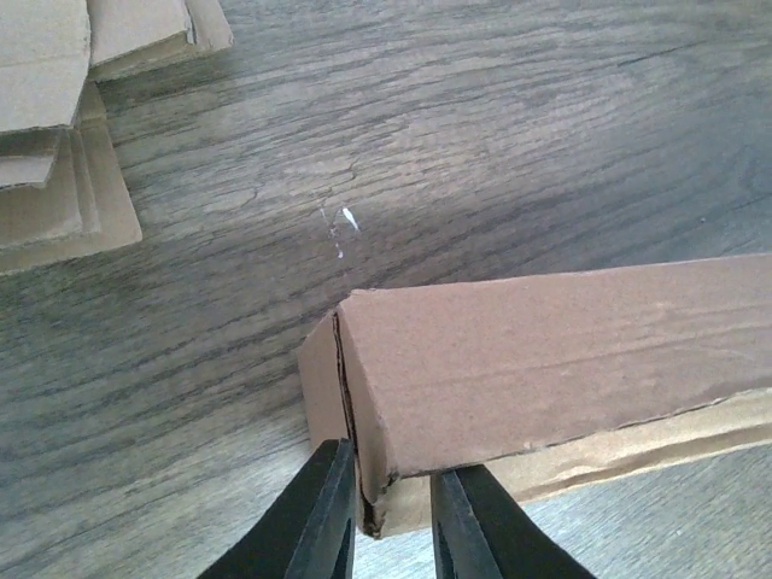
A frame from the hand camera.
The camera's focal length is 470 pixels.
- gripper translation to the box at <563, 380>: Right: 3.4 cm / up: 1.5 cm / forward: 0.7 cm.
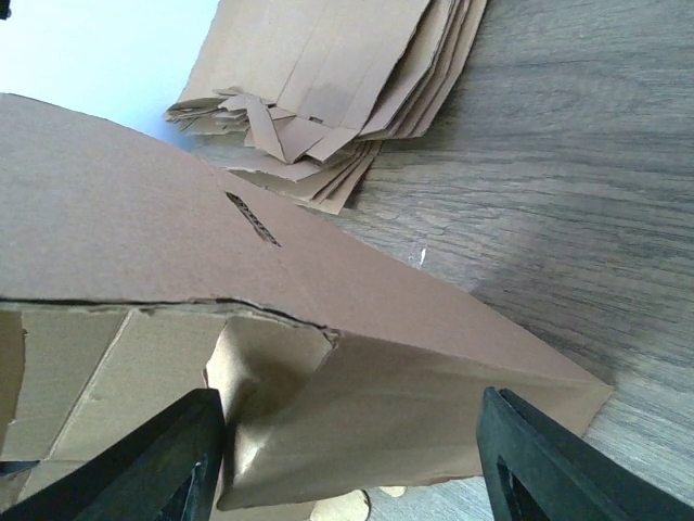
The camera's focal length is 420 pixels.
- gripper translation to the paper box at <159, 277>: Left: 2.7 cm / up: 4.5 cm / back: 2.0 cm.
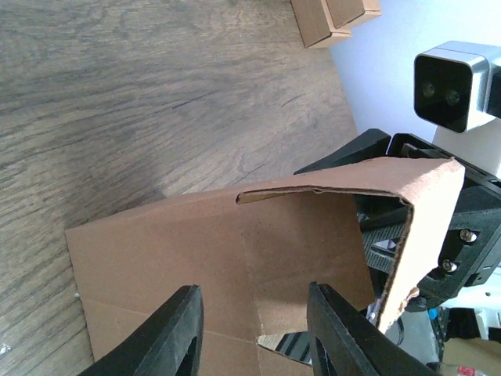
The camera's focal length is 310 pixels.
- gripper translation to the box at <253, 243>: Left: 0.1 cm / up: 1.2 cm / forward: 1.5 cm.
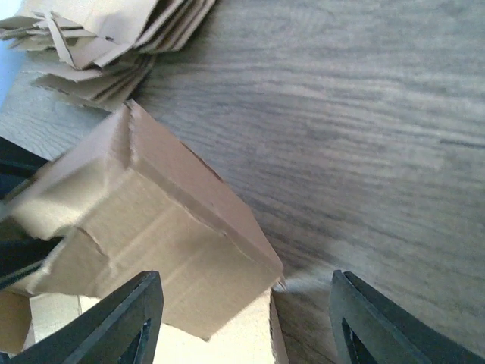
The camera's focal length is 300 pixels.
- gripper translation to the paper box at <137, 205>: Left: 3.4 cm / up: 2.6 cm / forward: 0.8 cm.
